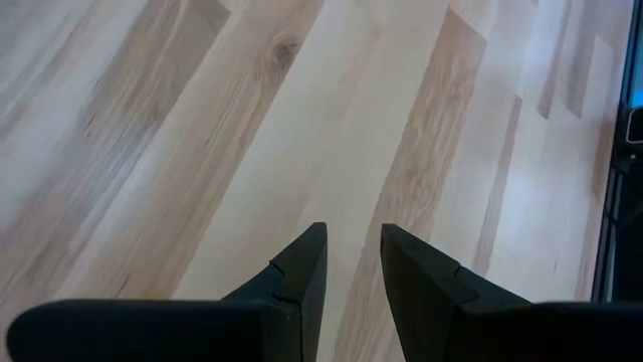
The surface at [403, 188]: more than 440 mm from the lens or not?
No.
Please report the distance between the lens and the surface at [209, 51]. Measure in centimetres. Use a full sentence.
From the viewpoint of this photo, the surface at [209, 51] is 18.0 cm away.
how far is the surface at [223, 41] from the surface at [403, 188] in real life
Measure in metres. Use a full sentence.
Measured in 3D, the distance from the surface at [403, 188] to the surface at [223, 41] is 0.144 m.
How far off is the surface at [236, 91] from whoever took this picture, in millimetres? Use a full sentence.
Looking through the camera, the surface at [236, 91] is about 183 mm away.
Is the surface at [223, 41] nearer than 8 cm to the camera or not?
No.
